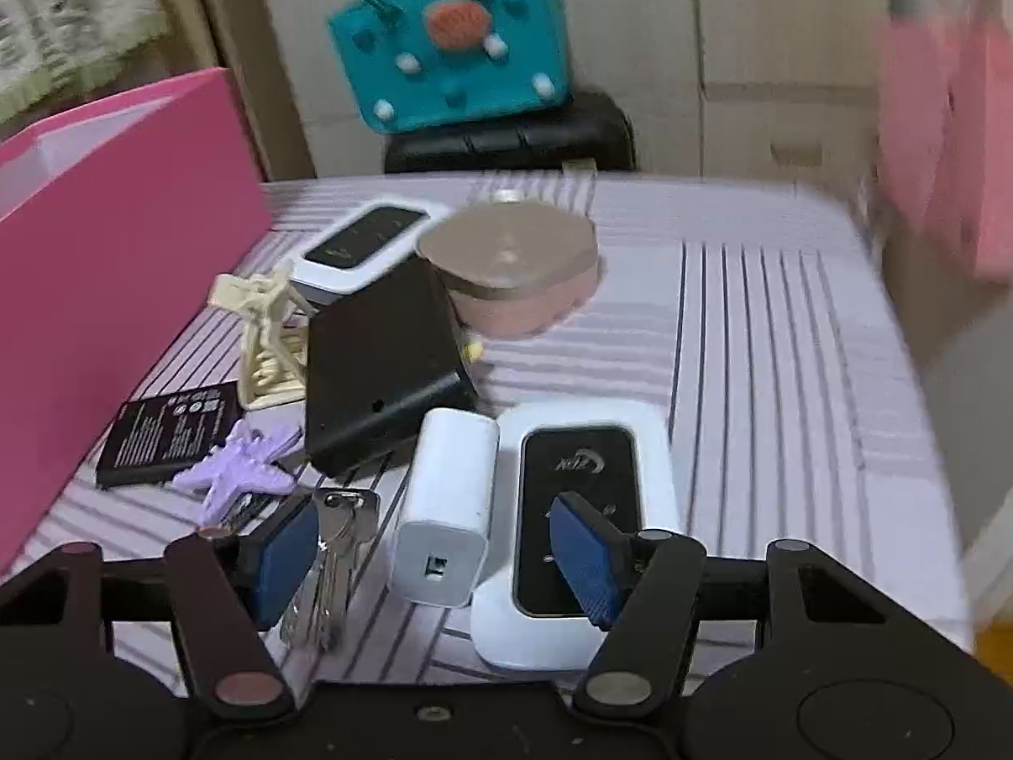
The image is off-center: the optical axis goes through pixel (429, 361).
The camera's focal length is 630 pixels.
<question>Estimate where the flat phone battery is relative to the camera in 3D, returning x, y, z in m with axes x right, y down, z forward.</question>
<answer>-0.114, 0.028, 0.254</answer>
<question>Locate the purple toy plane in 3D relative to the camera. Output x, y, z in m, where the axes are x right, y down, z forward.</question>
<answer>-0.068, 0.035, 0.216</answer>
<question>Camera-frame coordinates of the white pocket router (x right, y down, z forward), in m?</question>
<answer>0.048, 0.031, 0.199</answer>
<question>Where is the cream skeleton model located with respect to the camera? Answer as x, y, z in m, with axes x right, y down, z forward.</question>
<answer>-0.068, -0.016, 0.258</answer>
